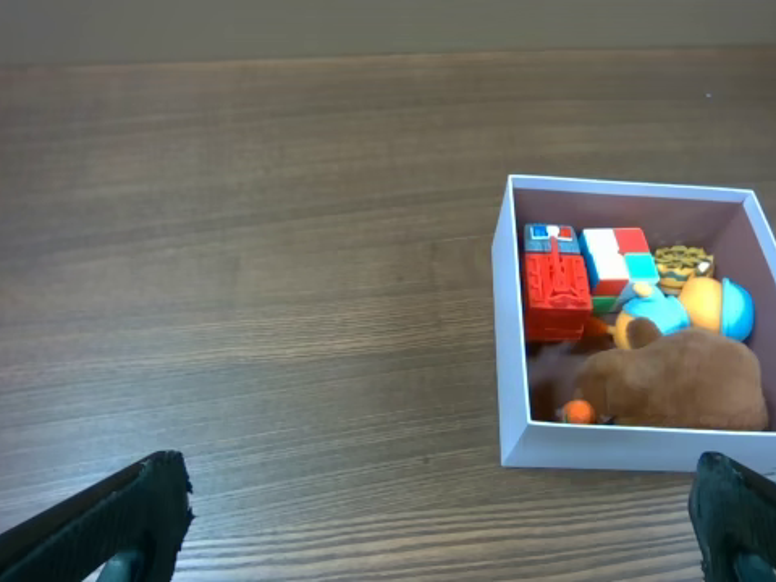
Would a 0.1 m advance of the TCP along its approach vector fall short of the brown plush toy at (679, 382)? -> Yes.
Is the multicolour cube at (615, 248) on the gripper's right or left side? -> I'd say right.
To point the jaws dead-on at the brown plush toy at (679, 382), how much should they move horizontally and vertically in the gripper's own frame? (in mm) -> Aligning the claw with the brown plush toy at (679, 382) in the end effector's frame takes 143 mm right and 115 mm down.
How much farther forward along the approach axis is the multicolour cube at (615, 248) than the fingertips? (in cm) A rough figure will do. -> About 31 cm.
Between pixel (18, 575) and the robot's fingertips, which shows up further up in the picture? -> In the picture, the robot's fingertips appear further up.
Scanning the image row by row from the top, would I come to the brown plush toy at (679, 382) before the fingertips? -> Yes.
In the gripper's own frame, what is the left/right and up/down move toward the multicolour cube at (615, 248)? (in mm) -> It's 134 mm right and 76 mm down in the gripper's frame.
